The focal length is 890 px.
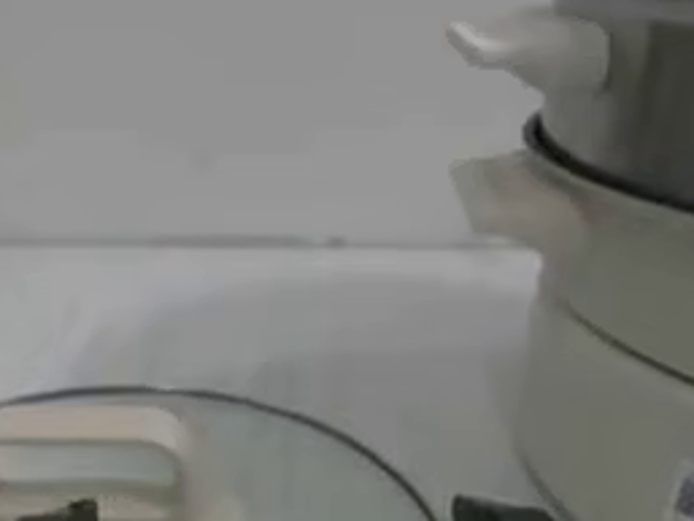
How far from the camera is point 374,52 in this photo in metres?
0.651

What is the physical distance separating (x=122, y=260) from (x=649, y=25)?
0.448 m

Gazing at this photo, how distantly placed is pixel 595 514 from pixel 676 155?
0.466 ft

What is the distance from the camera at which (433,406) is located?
0.467 meters

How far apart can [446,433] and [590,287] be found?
0.136 m

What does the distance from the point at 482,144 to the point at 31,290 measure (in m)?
0.344

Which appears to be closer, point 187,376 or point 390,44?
point 187,376

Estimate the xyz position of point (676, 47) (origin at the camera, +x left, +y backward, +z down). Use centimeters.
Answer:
(-9.8, -28.5, -6.4)

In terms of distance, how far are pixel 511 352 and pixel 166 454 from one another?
0.281m

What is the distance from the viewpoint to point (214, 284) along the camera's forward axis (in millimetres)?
612

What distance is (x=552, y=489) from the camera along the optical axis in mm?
376

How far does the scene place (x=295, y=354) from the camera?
0.518 metres

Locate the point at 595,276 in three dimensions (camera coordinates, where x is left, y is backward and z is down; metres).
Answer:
(-0.088, -0.334, 0.006)

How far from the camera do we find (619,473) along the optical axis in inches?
13.17

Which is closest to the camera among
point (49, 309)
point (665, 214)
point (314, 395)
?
point (665, 214)

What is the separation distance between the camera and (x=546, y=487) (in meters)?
0.383

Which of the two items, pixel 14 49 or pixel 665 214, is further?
pixel 14 49

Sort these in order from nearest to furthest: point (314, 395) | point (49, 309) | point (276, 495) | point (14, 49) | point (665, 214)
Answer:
point (665, 214), point (276, 495), point (314, 395), point (49, 309), point (14, 49)

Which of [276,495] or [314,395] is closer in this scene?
[276,495]

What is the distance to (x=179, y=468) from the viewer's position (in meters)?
0.300

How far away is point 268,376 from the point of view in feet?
1.610

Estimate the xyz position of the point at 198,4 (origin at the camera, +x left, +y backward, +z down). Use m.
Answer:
(0.107, -0.633, -0.182)

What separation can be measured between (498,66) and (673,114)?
62mm
